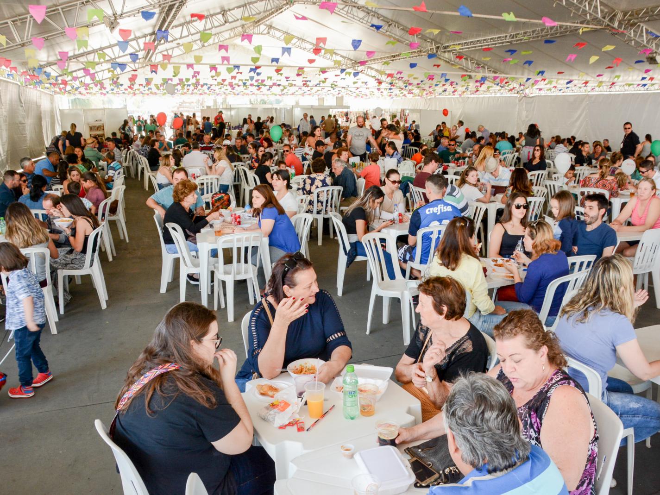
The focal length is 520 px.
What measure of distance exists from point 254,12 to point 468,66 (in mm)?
7538

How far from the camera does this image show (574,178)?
882 cm

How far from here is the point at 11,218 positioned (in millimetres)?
4247

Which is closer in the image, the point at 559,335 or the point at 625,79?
the point at 559,335

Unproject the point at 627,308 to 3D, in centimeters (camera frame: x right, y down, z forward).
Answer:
(136, 28, 234)

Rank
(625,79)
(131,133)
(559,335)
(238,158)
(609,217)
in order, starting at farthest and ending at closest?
(131,133) → (625,79) → (238,158) → (609,217) → (559,335)

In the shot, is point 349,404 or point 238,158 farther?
point 238,158

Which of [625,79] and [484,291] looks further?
[625,79]

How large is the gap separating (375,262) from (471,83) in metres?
17.4

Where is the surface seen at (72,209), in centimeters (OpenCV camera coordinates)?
(-242, -35, 493)

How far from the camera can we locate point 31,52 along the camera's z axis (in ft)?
31.6

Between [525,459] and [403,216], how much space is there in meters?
4.42

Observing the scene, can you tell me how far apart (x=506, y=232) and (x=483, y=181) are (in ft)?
10.2

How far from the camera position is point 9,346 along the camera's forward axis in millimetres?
4184

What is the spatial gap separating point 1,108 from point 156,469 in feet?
38.3

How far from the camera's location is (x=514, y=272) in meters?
3.65

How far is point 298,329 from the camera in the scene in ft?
8.18

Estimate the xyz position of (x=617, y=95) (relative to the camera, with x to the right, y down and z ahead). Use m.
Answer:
(8.25, -4.36, 14.72)

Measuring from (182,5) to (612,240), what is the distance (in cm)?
1199

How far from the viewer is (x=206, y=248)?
15.3 ft

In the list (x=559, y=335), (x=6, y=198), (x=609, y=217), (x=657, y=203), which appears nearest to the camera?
(x=559, y=335)

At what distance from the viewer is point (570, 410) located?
1669mm

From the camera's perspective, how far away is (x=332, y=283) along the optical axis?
566 centimetres
